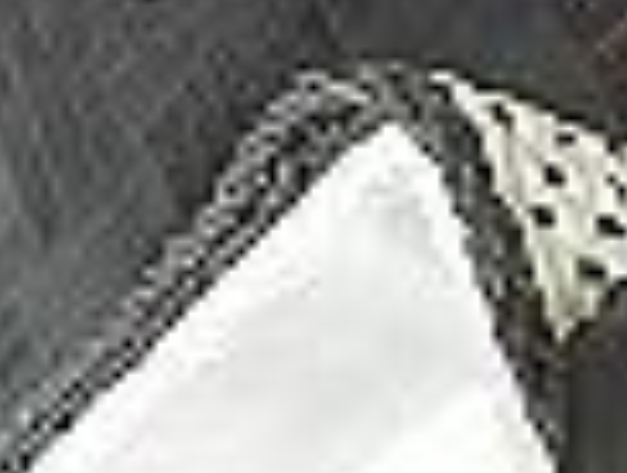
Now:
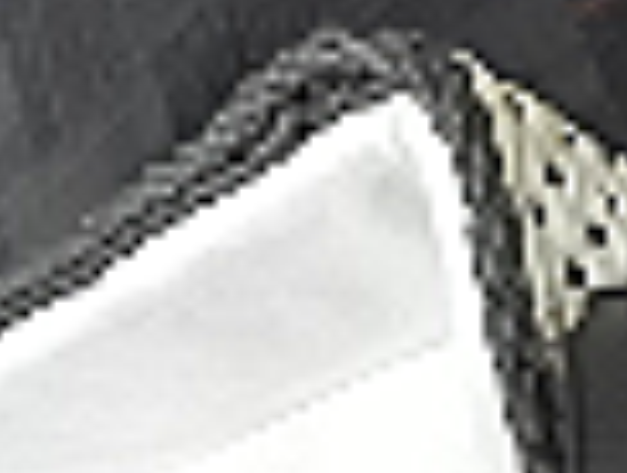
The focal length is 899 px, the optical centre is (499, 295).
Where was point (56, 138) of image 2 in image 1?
[60, 224]
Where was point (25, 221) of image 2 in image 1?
[41, 308]
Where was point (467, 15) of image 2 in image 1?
[471, 68]
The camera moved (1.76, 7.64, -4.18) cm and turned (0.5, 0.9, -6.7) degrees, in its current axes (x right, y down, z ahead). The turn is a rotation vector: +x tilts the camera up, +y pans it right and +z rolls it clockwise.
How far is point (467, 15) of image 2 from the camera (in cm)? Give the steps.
Same point in image 1: (471, 68)
Lens distortion: small
Without the rotation = (471, 68) rotated by (-0.5, -0.9, 6.7) degrees = (483, 74)
Disparity in y = 74 - 15 = 59 px
Pixels from centre = 74 - 295 = -221 px
Depth = (focal length * move down - pixels from centre * move ahead) / disparity = (899 * 7.64 - (-221) * (-4.18)) / 59 = (6868.36 - 923.78) / 59 = 5944.58 / 59 = 100.8 cm
